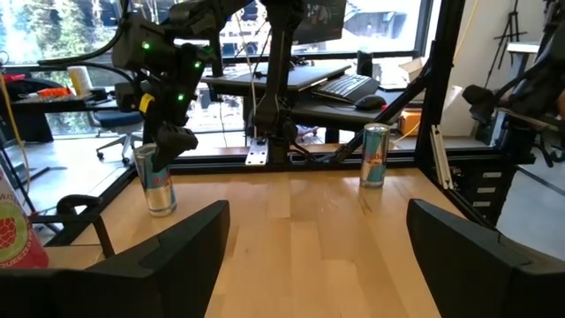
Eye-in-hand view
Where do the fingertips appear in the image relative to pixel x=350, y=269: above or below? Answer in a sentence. In the image, the fingertips are above pixel x=350, y=269.
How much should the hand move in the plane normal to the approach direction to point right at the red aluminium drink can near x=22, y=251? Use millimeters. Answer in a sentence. The alignment correction needed for the red aluminium drink can near x=22, y=251 in the gripper's own frame is 205 mm left and 78 mm down.
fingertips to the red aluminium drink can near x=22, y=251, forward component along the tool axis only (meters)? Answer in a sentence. Projected onto the approach axis, the distance from the fingertips to the red aluminium drink can near x=22, y=251 comes to 0.077 m.
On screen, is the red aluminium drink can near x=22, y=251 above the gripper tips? No.
